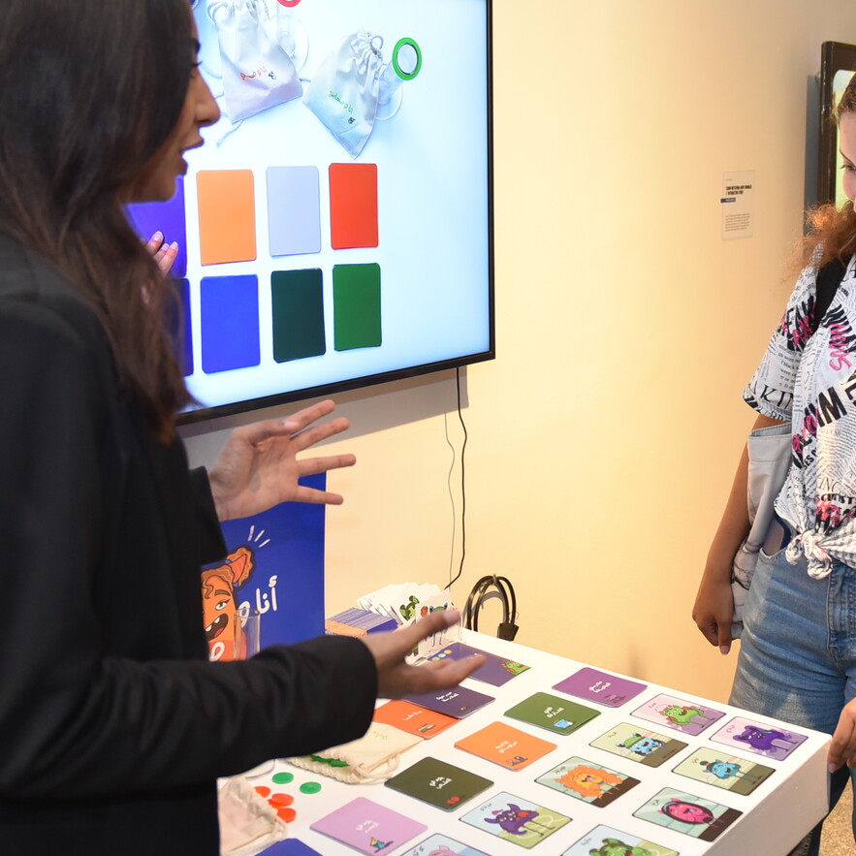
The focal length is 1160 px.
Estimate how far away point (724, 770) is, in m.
1.446
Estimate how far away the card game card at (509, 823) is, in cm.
133.9
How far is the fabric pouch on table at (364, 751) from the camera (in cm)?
147.7
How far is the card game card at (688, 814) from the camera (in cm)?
134.1
